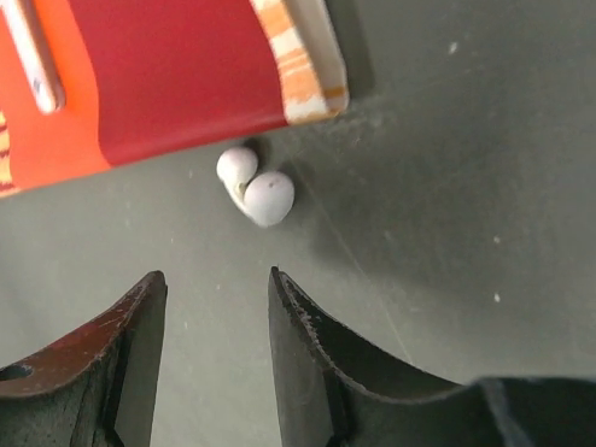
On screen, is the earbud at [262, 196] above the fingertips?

yes

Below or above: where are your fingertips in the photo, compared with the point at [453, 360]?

above

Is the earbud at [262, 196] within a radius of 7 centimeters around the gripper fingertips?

yes

